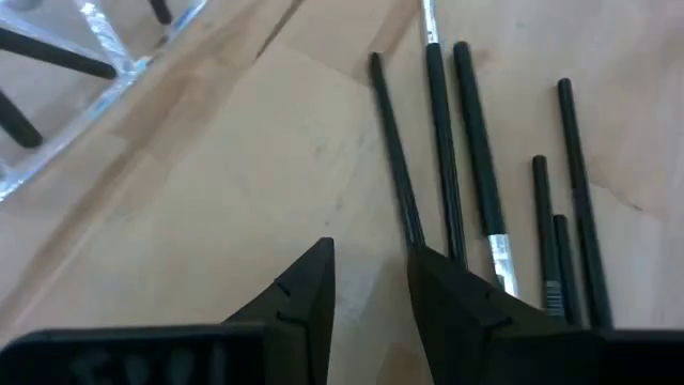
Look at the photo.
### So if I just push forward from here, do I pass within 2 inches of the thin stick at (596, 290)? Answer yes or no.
No

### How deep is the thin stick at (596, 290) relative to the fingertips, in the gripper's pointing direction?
Roughly 0.7 centimetres

